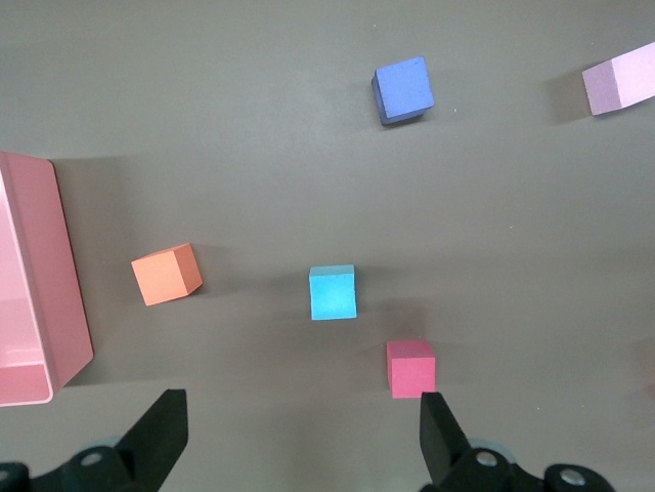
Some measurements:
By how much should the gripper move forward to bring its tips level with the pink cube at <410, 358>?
about 35.3 centimeters
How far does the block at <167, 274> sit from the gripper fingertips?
about 40.6 centimeters
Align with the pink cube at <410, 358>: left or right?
right
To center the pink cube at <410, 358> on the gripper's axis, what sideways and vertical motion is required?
11.6 centimeters to the right; 11.2 centimeters down
